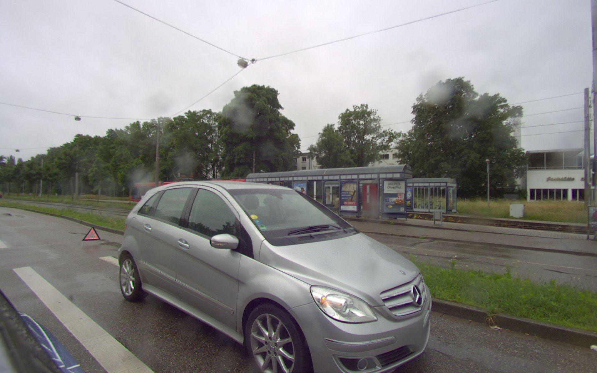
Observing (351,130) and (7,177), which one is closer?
(351,130)

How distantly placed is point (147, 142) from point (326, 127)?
39887mm

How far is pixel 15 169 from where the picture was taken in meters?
70.3

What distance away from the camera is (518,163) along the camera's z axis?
40.4m

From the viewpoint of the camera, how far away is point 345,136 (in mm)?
64596

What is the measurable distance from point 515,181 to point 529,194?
3.42 m

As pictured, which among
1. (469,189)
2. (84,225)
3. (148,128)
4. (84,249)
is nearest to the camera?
(84,249)

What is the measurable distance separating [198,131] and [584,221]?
179ft

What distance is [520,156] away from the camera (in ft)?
133

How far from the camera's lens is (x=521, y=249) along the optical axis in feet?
34.6

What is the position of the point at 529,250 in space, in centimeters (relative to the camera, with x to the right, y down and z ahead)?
(790, 210, 1037)

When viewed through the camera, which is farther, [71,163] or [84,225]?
[71,163]

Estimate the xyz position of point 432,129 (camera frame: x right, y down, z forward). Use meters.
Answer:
(19.87, -7.76, 44.33)

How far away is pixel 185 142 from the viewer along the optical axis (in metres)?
55.6

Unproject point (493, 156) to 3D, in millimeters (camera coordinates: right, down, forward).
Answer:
(28966, -4146, 44982)

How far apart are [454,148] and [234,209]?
152 ft

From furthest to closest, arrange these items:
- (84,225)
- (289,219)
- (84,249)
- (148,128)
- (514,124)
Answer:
1. (148,128)
2. (514,124)
3. (84,225)
4. (84,249)
5. (289,219)

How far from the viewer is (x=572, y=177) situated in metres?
38.7

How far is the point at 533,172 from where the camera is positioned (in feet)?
134

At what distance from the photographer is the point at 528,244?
10.9 meters

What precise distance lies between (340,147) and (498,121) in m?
23.5

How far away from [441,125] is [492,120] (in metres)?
6.02

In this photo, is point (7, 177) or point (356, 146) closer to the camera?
point (356, 146)
